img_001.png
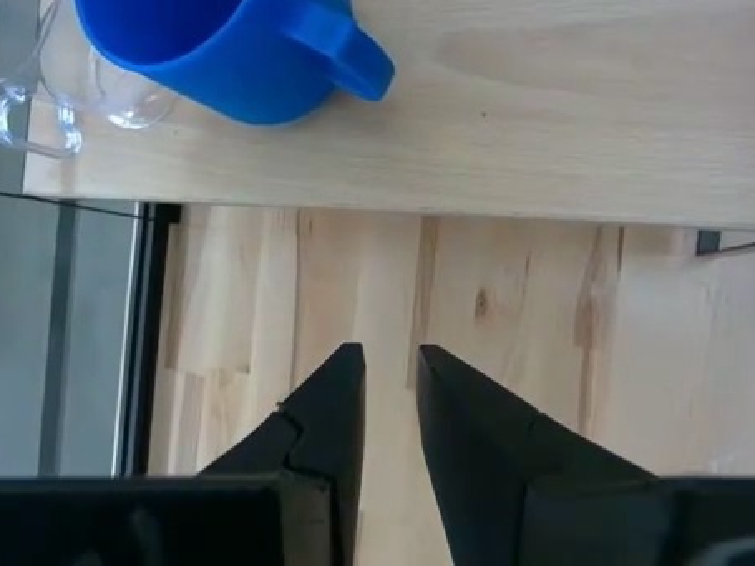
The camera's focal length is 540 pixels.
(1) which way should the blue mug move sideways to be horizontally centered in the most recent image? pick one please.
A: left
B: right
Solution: B
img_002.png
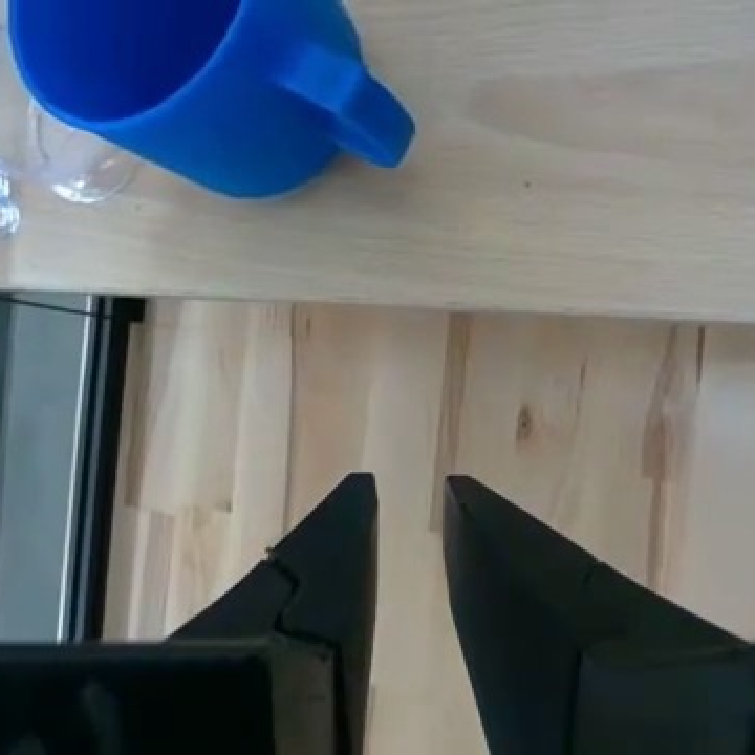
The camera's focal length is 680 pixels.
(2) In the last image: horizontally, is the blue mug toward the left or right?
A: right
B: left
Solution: B
